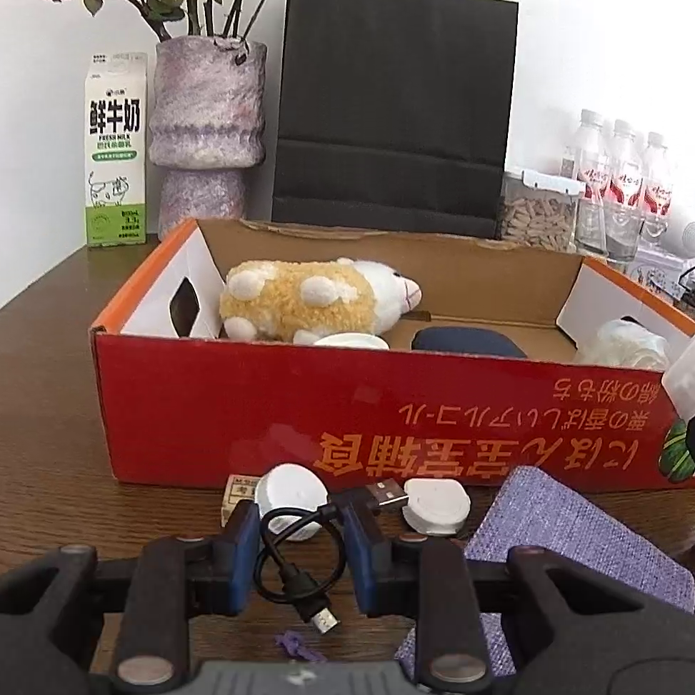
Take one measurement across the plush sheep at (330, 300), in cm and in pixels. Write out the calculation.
Real size ≈ 14.1 cm
Opposite edges: (220, 304), (420, 297)
Size in the image = √((420 - 220)² + (304 - 297)²) = 200 px
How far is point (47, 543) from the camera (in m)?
0.187
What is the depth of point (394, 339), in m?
0.384
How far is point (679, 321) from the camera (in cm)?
28.3
